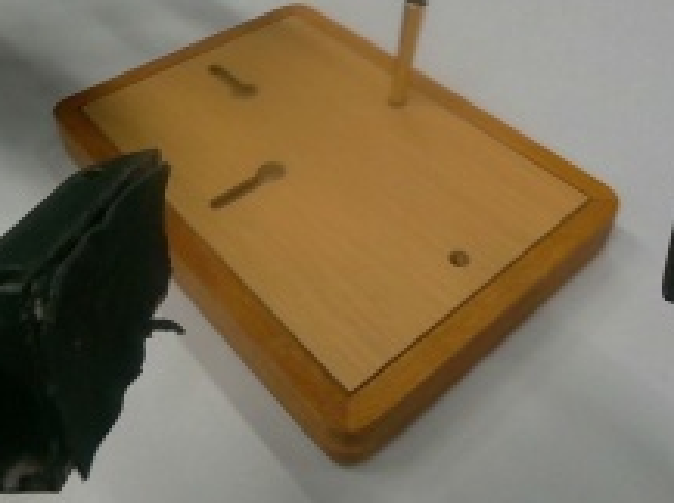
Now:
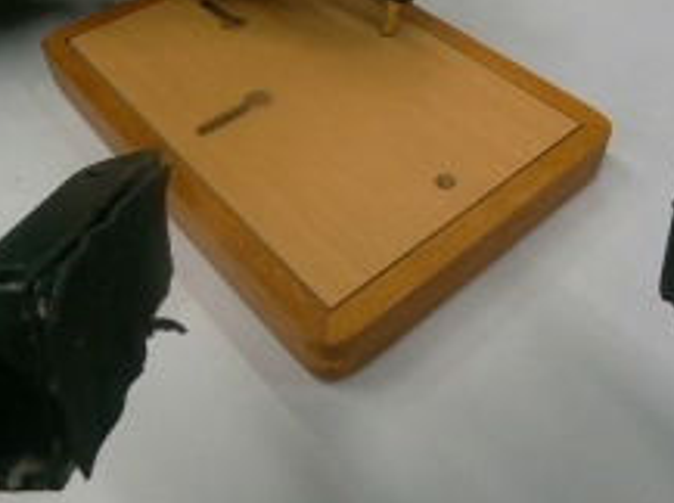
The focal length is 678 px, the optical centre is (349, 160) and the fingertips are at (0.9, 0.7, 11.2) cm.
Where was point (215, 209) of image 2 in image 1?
[232, 288]
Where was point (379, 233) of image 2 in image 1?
[397, 313]
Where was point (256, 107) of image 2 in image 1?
[269, 179]
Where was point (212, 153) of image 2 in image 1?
[227, 229]
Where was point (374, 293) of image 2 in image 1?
[392, 376]
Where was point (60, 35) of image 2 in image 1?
[72, 103]
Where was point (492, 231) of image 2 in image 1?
[507, 309]
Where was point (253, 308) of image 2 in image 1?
[272, 392]
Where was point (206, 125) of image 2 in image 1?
[219, 199]
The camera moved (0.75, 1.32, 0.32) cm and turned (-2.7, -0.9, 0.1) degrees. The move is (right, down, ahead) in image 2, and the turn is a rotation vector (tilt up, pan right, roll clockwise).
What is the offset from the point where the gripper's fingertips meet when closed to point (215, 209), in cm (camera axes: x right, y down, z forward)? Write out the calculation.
Match in image 1: (232, 288)
Lens distortion: small
With the camera's turn undone = (232, 288) rotated by (2.7, 0.9, -0.1) degrees = (244, 255)
Disparity in y = 255 − 209 = 46 px
Pixels from centre = 255 − 160 = 95 px
Depth = (focal length × move down − pixels from centre × move ahead) ÷ disparity = (678 × 1.32 − 95 × 0.32) ÷ 46 = (894.96 − 30.4) ÷ 46 = 864.56 ÷ 46 = 18.8 cm
Right of the camera = (x − centre x) × depth ÷ focal length = (215 − 349) × 18.8 ÷ 678 = -3.7 cm
Down from the camera = (y − centre y) × depth ÷ focal length = (209 − 160) × 18.8 ÷ 678 = 1.4 cm
Offset = (right, down, depth) − fingertips = (-3.7, 1.4, 18.8) − (0.9, 0.7, 11.2) = (-4.6, 0.7, 7.6) cm
Is that point where the fingertips would close? no
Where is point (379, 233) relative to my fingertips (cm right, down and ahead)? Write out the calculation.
Match in image 1: (397, 313)
Lens distortion: small
With the camera's turn undone = (397, 313) rotated by (2.7, 0.9, -0.1) degrees = (407, 280)
Disparity in y = 280 − 233 = 47 px
Pixels from centre = 280 − 160 = 120 px
Depth = (focal length × move down − pixels from centre × move ahead) ÷ disparity = (678 × 1.32 − 120 × 0.32) ÷ 47 = (894.96 − 38.4) ÷ 47 = 856.56 ÷ 47 = 18.2 cm
Right of the camera = (x − centre x) × depth ÷ focal length = (379 − 349) × 18.2 ÷ 678 = 0.8 cm
Down from the camera = (y − centre y) × depth ÷ focal length = (233 − 160) × 18.2 ÷ 678 = 2.0 cm
Offset = (right, down, depth) − fingertips = (0.8, 2.0, 18.2) − (0.9, 0.7, 11.2) = (-0.1, 1.3, 7.0) cm
Is that point where the fingertips would close? no
